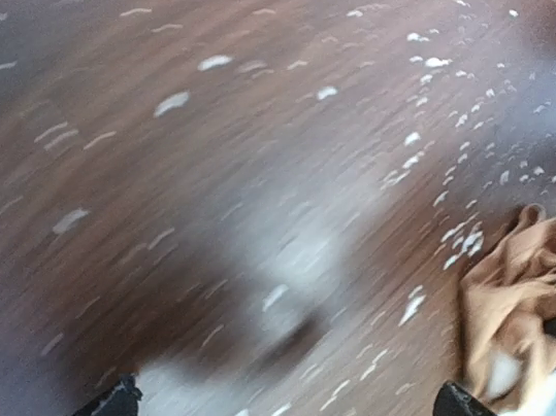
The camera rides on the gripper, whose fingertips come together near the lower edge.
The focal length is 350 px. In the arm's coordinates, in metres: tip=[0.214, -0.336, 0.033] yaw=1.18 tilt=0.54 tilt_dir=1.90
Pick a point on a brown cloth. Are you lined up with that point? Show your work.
Brown cloth: pixel (517, 289)
Spot straight below the gripper: (257, 367)
Offset right in the picture ~ 0.135 m
Offset up in the picture ~ 0.014 m
Picture right, in the arm's axes = (cos(yaw), sin(yaw)) = (cos(1.18), sin(1.18)) = (0.381, 0.925)
Picture up, in the arm's axes = (-sin(yaw), cos(yaw)) = (-0.925, 0.381)
Move = offset right * picture right + offset up * picture up = 0.135 * (0.381, 0.925) + 0.014 * (-0.925, 0.381) = (0.038, 0.130) m
Goal = tip + move = (0.214, -0.336) + (0.038, 0.130) = (0.252, -0.206) m
Length of the move = sqrt(0.038**2 + 0.130**2) = 0.135 m
Lined up (within 0.02 m)? 0.135 >= 0.02, so no
